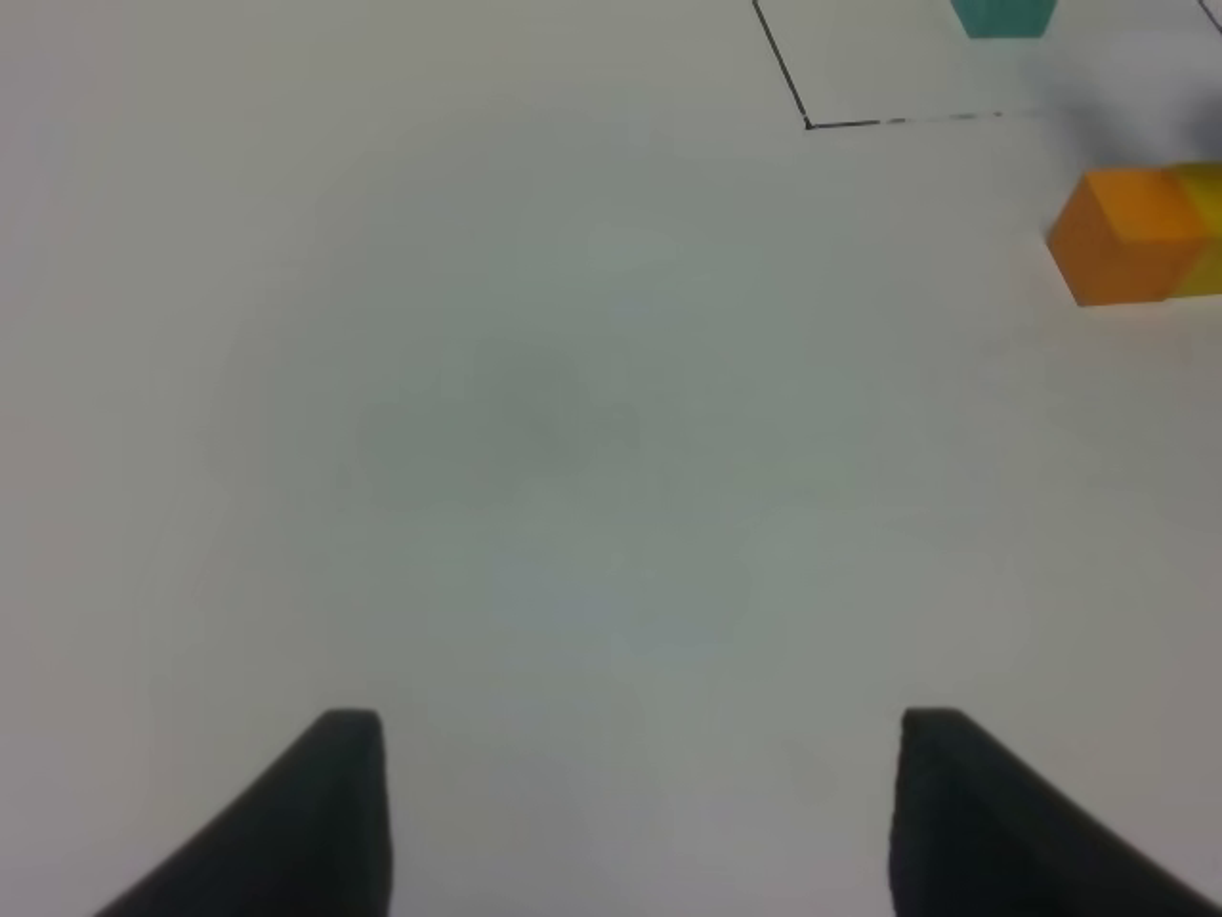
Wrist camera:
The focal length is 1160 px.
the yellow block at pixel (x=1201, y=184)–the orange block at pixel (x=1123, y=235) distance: 44 millimeters
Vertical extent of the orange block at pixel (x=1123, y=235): 38 millimeters
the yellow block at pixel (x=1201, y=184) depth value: 464 millimeters
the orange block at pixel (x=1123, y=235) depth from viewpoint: 452 millimeters
